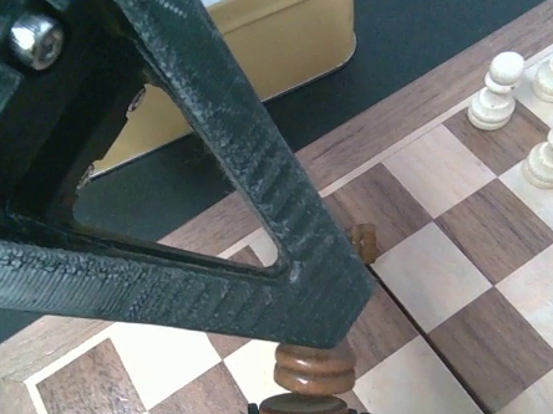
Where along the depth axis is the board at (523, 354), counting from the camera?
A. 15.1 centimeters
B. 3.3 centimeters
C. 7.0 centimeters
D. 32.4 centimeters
A
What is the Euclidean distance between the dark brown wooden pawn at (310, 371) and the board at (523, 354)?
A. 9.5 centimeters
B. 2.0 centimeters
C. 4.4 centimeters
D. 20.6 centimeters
A
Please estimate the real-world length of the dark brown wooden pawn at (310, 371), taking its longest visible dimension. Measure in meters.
0.015 meters.
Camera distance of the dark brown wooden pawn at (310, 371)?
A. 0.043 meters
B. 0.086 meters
B
